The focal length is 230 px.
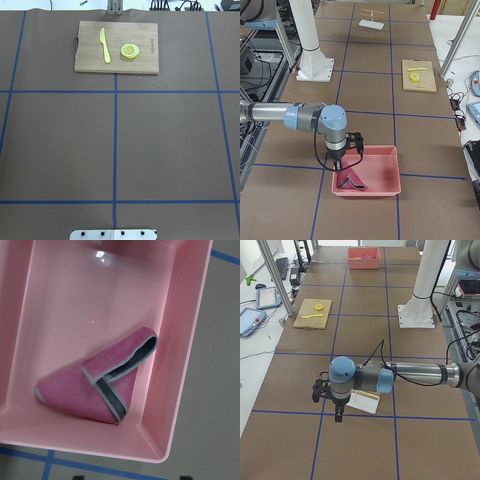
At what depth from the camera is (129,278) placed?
372 mm

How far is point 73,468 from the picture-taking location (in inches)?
15.00

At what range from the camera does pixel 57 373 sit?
1.197 ft

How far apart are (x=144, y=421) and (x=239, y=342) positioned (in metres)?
0.217

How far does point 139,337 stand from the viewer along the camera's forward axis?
0.349 meters

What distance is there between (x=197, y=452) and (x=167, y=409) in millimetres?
157

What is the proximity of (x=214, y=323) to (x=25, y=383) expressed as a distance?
329mm

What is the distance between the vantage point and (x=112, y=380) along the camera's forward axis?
33.4cm

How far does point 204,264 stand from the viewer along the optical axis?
0.289 metres

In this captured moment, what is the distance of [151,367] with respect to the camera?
388mm

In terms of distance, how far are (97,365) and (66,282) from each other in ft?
0.463

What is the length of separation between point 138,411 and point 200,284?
21.7 centimetres

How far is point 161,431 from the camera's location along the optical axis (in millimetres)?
318

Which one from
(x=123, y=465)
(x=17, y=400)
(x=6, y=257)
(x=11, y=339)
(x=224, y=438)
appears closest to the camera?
(x=6, y=257)

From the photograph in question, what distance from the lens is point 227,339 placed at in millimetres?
408

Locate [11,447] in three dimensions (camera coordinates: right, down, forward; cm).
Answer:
(-17.3, 14.0, 36.4)

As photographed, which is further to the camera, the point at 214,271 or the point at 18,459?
the point at 214,271

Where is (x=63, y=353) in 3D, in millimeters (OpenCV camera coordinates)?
(-90, -10, 364)

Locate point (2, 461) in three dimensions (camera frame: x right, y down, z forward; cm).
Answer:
(-18.7, 16.3, 36.3)

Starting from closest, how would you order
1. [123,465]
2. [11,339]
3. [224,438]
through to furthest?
1. [11,339]
2. [123,465]
3. [224,438]

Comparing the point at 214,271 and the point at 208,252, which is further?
the point at 214,271

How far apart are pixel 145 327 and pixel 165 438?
0.166 m
